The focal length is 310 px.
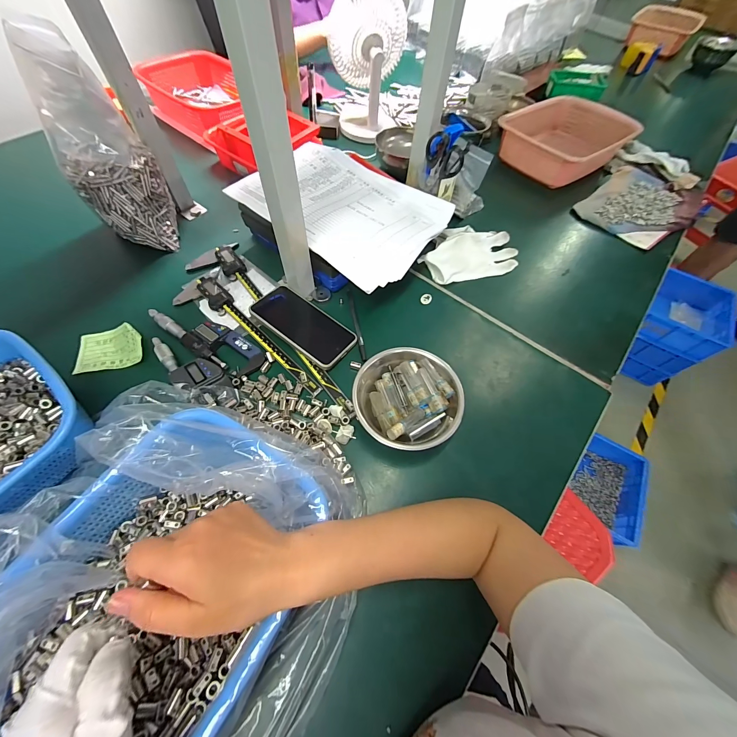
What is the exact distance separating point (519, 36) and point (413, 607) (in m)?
1.427

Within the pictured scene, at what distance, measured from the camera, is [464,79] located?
40.86 inches

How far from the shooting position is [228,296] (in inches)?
18.92

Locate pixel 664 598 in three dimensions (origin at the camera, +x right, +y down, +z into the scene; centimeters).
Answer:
(103.3, 80.1, 107.9)

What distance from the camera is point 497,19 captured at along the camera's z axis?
1.011 metres

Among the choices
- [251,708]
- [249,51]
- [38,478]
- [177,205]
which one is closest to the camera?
[249,51]

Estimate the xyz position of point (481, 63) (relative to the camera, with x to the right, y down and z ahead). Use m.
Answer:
(0.356, -0.963, 0.977)

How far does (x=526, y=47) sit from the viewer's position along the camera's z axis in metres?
0.984

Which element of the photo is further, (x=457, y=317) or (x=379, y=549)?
(x=457, y=317)

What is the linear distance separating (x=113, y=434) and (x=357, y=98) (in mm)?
1051

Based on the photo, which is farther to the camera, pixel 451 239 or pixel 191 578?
pixel 451 239

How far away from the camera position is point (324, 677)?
0.908 ft

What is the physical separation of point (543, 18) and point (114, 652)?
5.413 feet

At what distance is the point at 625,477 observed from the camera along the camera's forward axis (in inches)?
44.78

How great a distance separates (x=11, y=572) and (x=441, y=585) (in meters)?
0.369

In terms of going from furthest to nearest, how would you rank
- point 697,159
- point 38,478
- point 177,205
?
point 697,159
point 177,205
point 38,478

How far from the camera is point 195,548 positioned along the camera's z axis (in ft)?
0.671

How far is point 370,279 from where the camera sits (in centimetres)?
42.9

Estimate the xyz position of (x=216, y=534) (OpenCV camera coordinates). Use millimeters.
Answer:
(-106, 116, 215)

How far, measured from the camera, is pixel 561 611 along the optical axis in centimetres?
20.0

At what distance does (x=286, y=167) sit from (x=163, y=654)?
474 millimetres

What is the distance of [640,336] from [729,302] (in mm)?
375

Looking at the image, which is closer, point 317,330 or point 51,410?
point 51,410
